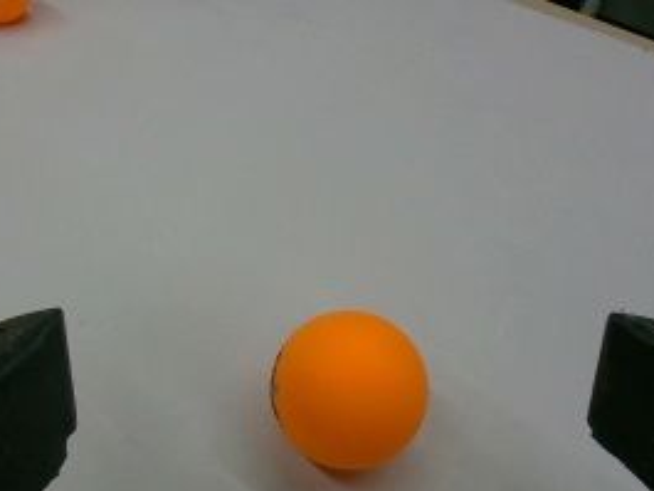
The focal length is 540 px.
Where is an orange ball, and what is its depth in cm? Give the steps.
Position in the image: (349, 376)
Endpoints: (272, 389), (428, 389)
Span in the image = 428 - 272 = 156 px
Actual span ~ 3.8 cm
Depth = focal length * actual span / span in the image = 540 * 3.8 / 156 = 13.2 cm
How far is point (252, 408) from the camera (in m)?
0.155
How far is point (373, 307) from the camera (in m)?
0.183
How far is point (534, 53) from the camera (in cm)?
32.0
